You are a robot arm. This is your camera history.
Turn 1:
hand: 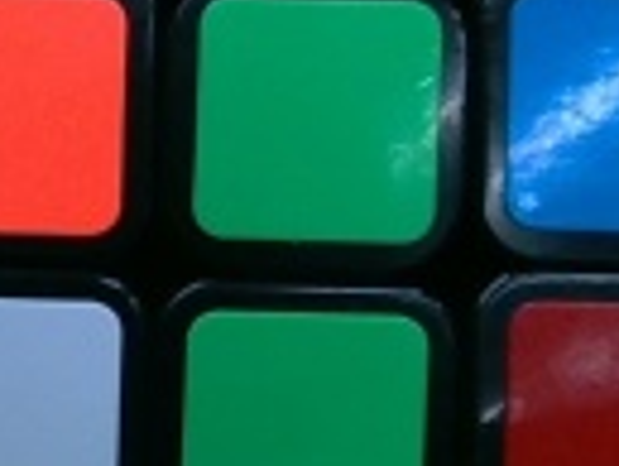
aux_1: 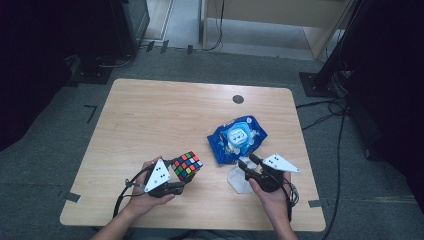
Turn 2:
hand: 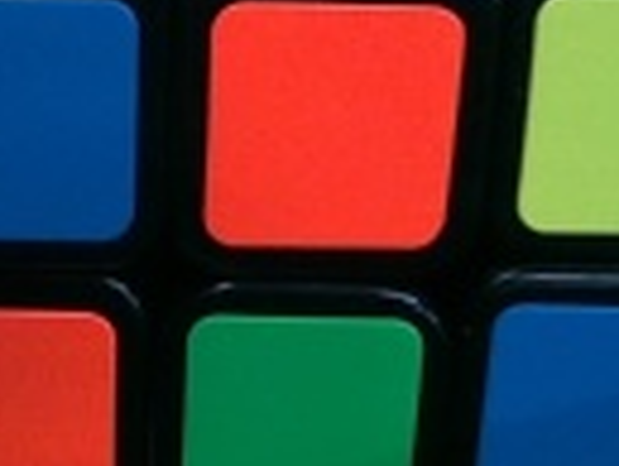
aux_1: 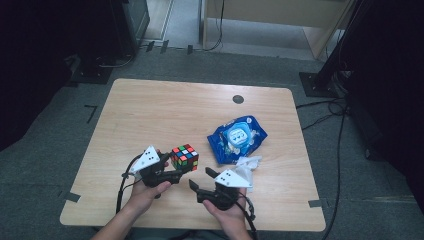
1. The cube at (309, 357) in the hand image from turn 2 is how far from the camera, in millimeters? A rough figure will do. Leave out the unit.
76
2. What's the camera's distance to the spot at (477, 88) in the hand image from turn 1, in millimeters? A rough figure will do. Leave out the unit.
75
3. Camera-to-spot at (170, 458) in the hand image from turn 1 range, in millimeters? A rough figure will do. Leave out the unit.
74
